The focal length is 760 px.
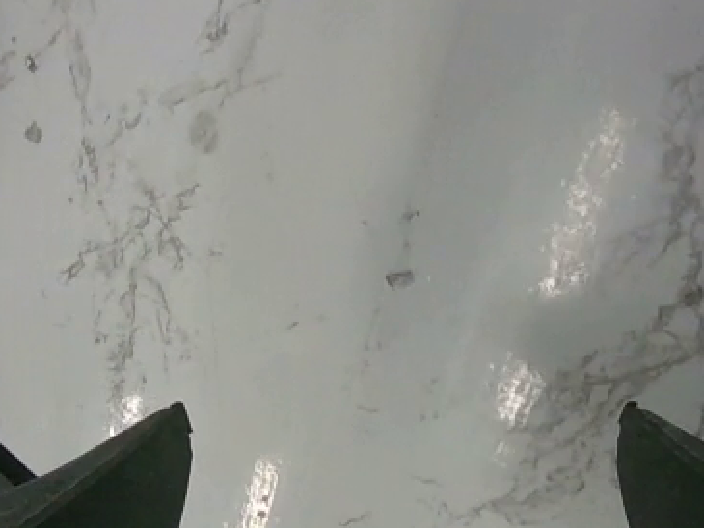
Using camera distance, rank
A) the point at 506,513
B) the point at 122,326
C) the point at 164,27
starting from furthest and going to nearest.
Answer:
the point at 122,326 → the point at 164,27 → the point at 506,513

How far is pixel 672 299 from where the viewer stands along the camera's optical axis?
0.530 feet

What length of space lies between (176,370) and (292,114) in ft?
0.327

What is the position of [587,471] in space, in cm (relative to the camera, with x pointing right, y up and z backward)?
(5.7, -5.0, -17.6)

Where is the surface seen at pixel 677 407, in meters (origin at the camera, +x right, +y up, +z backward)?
(0.073, -0.032, -0.162)

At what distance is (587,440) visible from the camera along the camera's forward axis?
0.176m

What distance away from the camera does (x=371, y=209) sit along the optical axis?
0.209 metres

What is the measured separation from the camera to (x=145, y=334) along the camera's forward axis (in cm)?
27.2

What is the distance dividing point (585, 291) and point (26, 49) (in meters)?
0.233

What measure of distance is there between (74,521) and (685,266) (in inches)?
5.08

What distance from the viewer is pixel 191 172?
25.0 centimetres

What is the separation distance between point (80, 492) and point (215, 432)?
0.505 feet

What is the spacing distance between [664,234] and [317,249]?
9.8 cm

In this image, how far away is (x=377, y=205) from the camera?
208 mm

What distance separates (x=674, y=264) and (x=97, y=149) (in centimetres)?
20.3

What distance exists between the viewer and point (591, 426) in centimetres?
17.5

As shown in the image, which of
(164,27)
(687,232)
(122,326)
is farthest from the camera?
(122,326)

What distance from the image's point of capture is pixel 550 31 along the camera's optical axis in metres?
0.174

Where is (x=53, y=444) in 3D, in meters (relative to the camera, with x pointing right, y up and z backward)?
(-0.123, -0.075, -0.315)

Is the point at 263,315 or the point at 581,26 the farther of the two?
the point at 263,315

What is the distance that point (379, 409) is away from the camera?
21.3 centimetres

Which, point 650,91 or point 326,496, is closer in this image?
point 650,91

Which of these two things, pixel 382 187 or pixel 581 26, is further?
pixel 382 187
